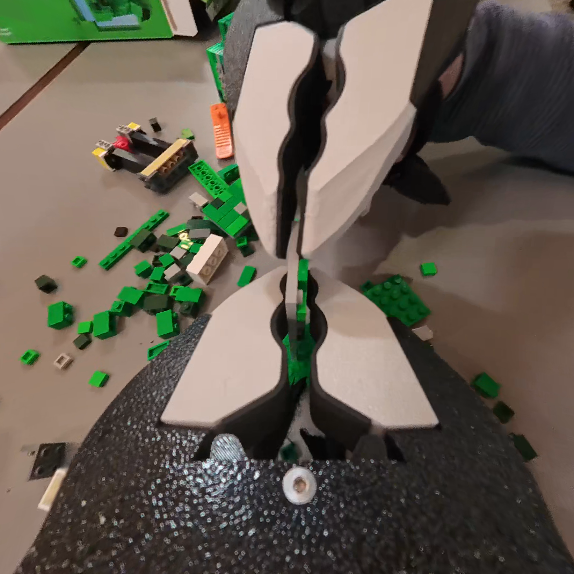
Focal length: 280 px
Compared with the thin grey-and-green lego plate assembly at (296, 292), the desk at (505, 281) is farther from the lens by 0.084 m.
Measured from the camera, the closer of point (545, 14) and point (462, 183) is point (545, 14).
Seen from the camera, point (356, 287) lies at a depth of 0.188 m.
Point (383, 380) appears at a camera distance of 0.072 m.
From point (383, 380) to the desk at (505, 281) it is 0.160 m.
